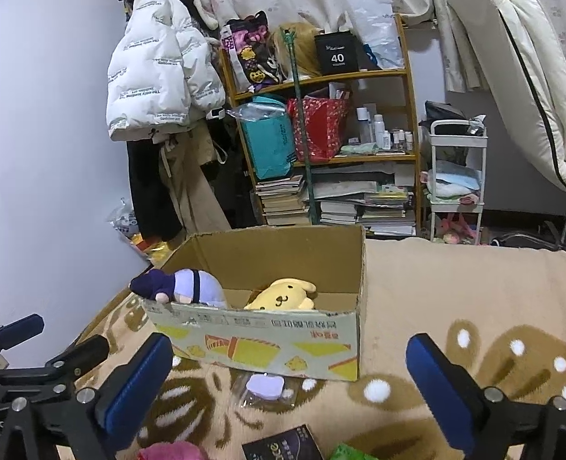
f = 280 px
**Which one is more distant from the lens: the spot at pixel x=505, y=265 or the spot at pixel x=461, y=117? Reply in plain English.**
Of the pair the spot at pixel x=505, y=265 and the spot at pixel x=461, y=117, the one farther out is the spot at pixel x=461, y=117.

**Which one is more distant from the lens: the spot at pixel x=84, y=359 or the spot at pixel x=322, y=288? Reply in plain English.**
Of the pair the spot at pixel x=84, y=359 and the spot at pixel x=322, y=288, the one farther out is the spot at pixel x=322, y=288.

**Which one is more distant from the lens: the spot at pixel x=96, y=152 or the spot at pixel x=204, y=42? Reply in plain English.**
Of the pair the spot at pixel x=96, y=152 and the spot at pixel x=204, y=42, the one farther out is the spot at pixel x=96, y=152.

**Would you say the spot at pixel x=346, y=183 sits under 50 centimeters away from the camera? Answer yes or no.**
No.

